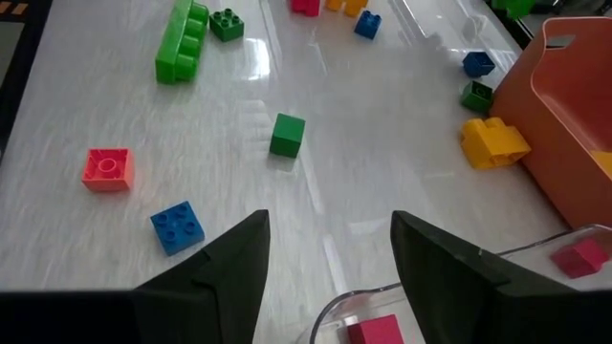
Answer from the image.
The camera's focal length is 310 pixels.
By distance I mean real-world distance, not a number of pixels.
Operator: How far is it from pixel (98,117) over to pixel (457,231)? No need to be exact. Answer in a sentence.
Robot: I'd say 385mm.
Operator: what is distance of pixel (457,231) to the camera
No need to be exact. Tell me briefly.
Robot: Estimated at 326mm.
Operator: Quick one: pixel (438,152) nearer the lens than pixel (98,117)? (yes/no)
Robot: no
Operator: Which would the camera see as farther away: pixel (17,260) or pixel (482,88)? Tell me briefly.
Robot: Pixel (482,88), by depth.
